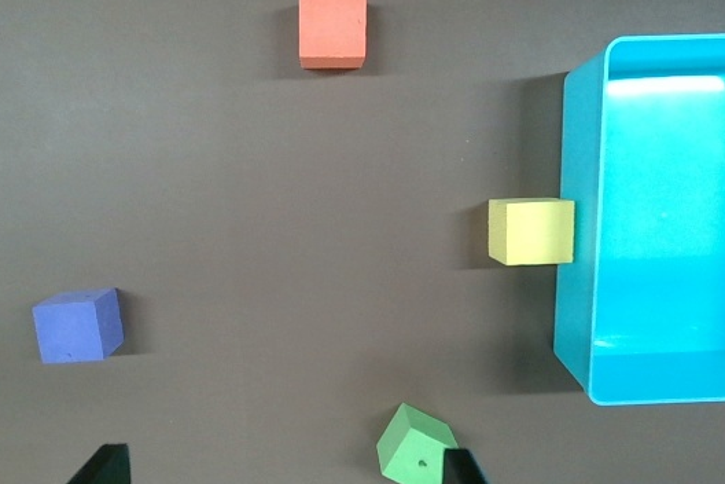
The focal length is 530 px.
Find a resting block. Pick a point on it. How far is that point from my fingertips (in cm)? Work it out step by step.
Where the fingertips would meet: pixel (291, 459), depth ≈ 16.4 cm
Resting block: pixel (415, 439), depth ≈ 53.8 cm
Ahead = object depth − fingertip depth = 53.8 − 16.4 = 37.4 cm
Right of the fingertips ≈ 10.1 cm
Down from the fingertips ≈ 11.6 cm
Straight-line distance = √(ahead² + right² + down²) = √(37.4² + 10.1² + 11.6²) = 40.4 cm
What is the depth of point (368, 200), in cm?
55.3
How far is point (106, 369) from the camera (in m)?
0.588
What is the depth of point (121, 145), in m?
0.543
